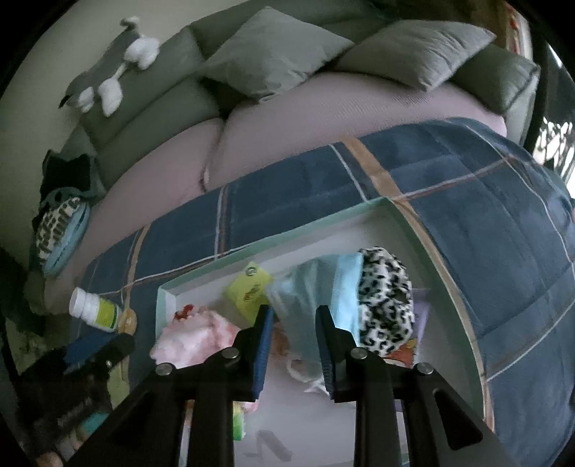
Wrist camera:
what is distance of the green tissue pack at pixel (249, 289) to the camera
I need it in metres. Tell me briefly.
=> Approximately 0.203 meters.
What's the range from the camera to the tray at pixel (437, 323) in metres? Tell me briefly.
=> Roughly 0.150 meters.
Which has the larger depth value, the fluffy pink cloth at pixel (194, 339) or the light blue face mask at pixel (316, 287)? Tell me briefly.
=> I'd go with the fluffy pink cloth.
I need to know which of the spot at pixel (168, 196) and the leopard-print scrunchie at pixel (386, 305) is farther from the camera. Tell me briefly.
=> The spot at pixel (168, 196).
i need the depth for the spot at pixel (337, 140)
I need it in metres. Tell me briefly.
=> Its depth is about 0.333 meters.
Which one is deeper in the image, the spot at pixel (405, 144) or the spot at pixel (338, 322)? Tell me briefly.
=> The spot at pixel (405, 144) is the more distant one.
Camera distance of the spot at pixel (167, 139) in metres? Tell me briefly.
=> 0.723 meters, roughly.
